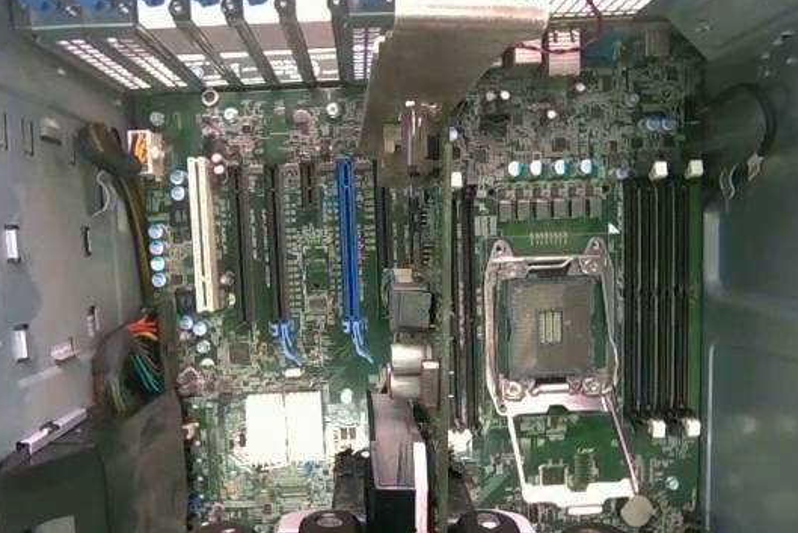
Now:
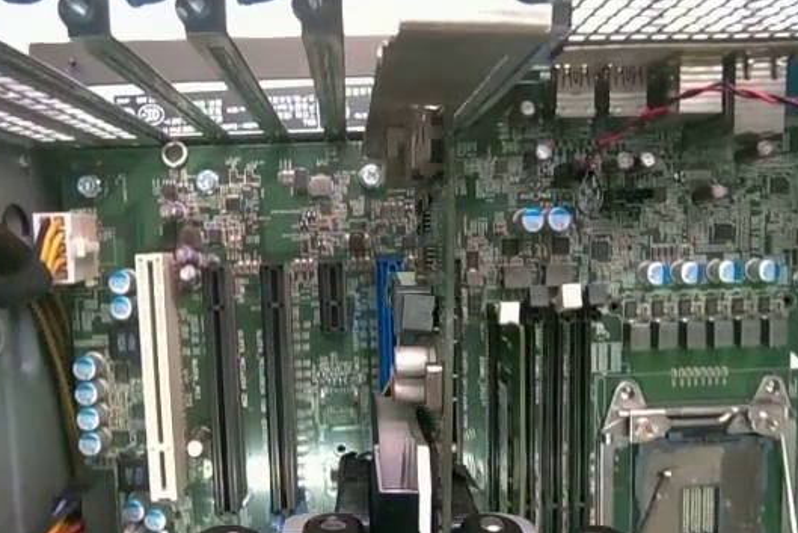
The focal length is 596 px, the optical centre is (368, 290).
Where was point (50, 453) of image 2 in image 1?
[133, 283]
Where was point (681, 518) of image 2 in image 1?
[538, 332]
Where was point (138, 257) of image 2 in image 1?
[189, 159]
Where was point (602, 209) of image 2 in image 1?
[480, 128]
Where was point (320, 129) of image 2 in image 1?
[300, 80]
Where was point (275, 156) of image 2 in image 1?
[272, 98]
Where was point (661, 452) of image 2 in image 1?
[523, 286]
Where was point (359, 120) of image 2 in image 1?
[326, 74]
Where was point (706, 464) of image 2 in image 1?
[553, 295]
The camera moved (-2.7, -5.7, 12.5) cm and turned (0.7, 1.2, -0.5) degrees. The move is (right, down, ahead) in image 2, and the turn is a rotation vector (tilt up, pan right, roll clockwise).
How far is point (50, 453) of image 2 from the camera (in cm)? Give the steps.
Same point in image 1: (133, 283)
Lens distortion: small
Corrected for the turn = (133, 283) rotated by (-0.7, -1.2, 0.5) degrees = (119, 288)
Parallax in y = 288 - 453 = -165 px
Pixels from centre = 288 - 290 = -2 px
Depth = (focal length · move down - pixels from centre · move ahead) / parallax = (596 · (-5.7) - (-2) · 12.5) / (-165) = (-3397.2 - (-25)) / (-165) = -3372.2 / (-165) = 20.4 cm
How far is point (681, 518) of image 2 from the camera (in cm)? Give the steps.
Same point in image 1: (538, 332)
Lens distortion: small
Corrected for the turn = (538, 332) rotated by (-0.7, -1.2, 0.5) degrees = (524, 340)
Parallax in y = 340 - 518 = -178 px
Pixels from centre = 340 - 290 = 50 px
Depth = (focal length · move down - pixels from centre · move ahead) / parallax = (596 · (-5.7) - 50 · 12.5) / (-178) = (-3397.2 - 625) / (-178) = -4022.2 / (-178) = 22.6 cm
